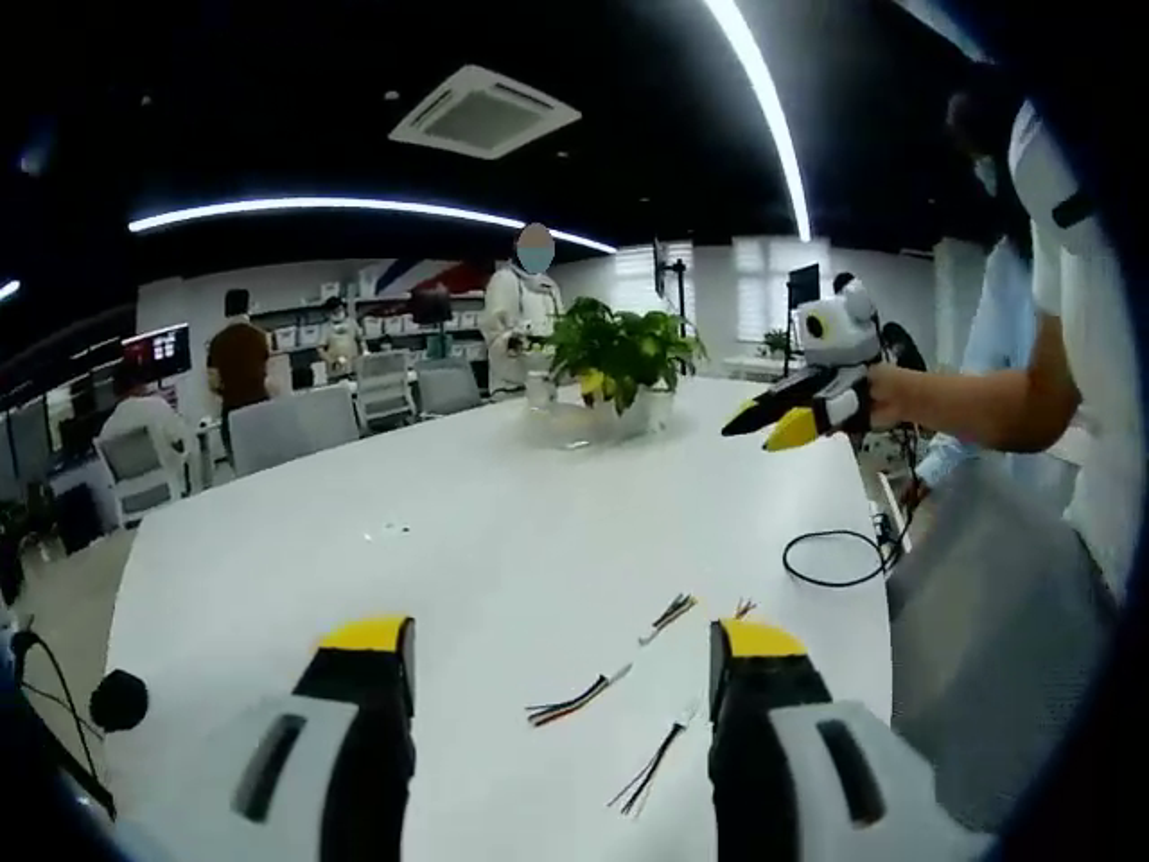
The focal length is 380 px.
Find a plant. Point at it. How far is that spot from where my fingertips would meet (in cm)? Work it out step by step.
Where the fingertips would meet: pixel (562, 591), depth ≈ 12.4 cm
Plant: pixel (620, 351), depth ≈ 78.2 cm
Forward = object depth - fingertip depth = 78.2 - 12.4 = 65.8 cm
Right of the fingertips ≈ 10.9 cm
Down from the fingertips ≈ -25.0 cm
Distance = sqrt(forward^2 + right^2 + down^2) = sqrt(65.8^2 + 10.9^2 + (-25.0)^2) = 71.2 cm
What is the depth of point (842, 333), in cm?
26.2
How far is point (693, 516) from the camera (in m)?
0.50
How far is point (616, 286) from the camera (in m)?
5.64
